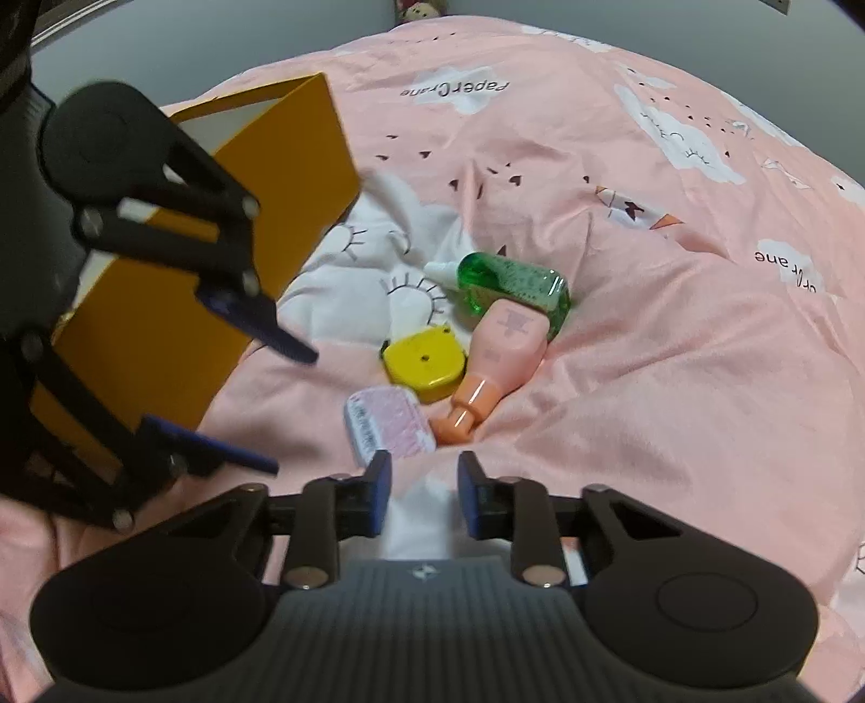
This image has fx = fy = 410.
If this photo were flipped upside down, would the orange cap at [478, 397] appear below the green bottle at [514, 287]? Answer: no
If the open orange box at [179, 303] were shoved to the right across the picture, would it head toward the middle or the edge? Answer: the middle
